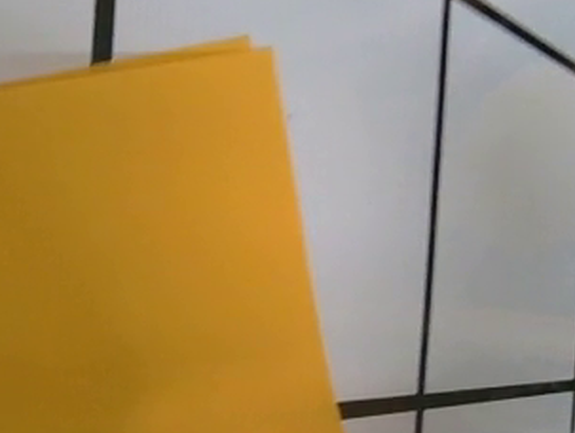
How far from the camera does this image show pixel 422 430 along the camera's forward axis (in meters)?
0.184

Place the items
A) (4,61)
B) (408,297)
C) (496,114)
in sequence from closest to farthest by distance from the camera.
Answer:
1. (4,61)
2. (408,297)
3. (496,114)

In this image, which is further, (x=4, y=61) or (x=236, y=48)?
(x=236, y=48)

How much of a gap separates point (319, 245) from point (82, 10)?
0.067 meters

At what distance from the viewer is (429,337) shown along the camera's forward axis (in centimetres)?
18.7

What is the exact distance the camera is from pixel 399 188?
0.177 metres

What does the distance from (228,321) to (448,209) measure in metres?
0.081

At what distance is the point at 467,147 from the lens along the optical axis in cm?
20.1

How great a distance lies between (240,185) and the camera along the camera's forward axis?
0.445ft

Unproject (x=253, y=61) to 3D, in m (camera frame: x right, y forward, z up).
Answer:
(-0.007, 0.139, 0.027)

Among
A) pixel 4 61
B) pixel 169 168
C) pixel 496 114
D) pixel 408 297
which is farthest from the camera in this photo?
pixel 496 114

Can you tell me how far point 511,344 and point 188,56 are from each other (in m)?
0.139

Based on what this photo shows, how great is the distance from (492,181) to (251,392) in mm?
105

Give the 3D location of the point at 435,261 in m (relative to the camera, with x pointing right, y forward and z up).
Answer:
(0.035, 0.189, -0.011)

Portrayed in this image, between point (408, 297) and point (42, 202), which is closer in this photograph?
point (42, 202)

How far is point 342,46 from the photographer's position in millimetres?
161

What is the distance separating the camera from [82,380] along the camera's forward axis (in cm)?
10.8

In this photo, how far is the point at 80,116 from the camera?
0.110m

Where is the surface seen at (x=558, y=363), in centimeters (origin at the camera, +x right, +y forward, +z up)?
(8.6, 24.9, -4.7)

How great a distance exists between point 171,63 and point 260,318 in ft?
0.158

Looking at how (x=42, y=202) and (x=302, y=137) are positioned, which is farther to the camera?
(x=302, y=137)

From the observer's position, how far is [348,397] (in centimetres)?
16.1

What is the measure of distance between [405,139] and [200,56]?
6.5 centimetres
